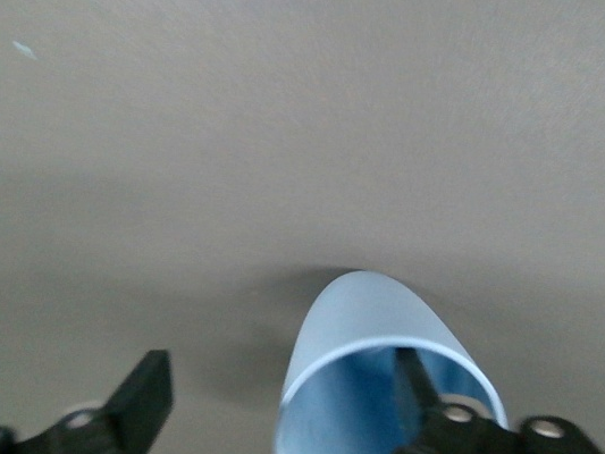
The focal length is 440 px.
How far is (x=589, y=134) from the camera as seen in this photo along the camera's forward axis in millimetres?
222

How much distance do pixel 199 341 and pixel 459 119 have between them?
0.19 metres

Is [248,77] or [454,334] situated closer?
[248,77]

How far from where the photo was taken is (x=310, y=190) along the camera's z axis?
234 millimetres

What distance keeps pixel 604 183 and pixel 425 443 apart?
0.653 ft

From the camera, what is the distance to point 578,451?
9.4 centimetres

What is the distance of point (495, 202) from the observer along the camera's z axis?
0.23 metres

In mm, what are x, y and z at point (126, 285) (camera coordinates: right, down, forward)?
(-99, 33, 249)

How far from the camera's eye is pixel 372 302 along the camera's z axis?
187 mm

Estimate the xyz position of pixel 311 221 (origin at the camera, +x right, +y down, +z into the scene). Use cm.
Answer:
(0.5, -0.3, 23.7)

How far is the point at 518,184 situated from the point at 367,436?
0.482 ft

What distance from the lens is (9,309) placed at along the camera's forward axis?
10.01 inches

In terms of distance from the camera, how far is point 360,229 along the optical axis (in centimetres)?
23.7

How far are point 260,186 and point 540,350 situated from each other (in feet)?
0.60

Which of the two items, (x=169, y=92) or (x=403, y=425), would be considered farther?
(x=169, y=92)

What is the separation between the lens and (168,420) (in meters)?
0.27

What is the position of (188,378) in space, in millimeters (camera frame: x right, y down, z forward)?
(-66, 89, 260)

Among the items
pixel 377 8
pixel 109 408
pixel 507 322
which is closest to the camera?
pixel 109 408

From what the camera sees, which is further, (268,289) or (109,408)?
(268,289)

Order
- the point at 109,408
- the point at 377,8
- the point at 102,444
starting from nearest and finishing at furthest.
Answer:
the point at 102,444 < the point at 109,408 < the point at 377,8

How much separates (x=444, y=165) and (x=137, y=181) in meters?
0.16

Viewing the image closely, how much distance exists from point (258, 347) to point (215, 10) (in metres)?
0.18

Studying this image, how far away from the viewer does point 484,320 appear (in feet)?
0.81
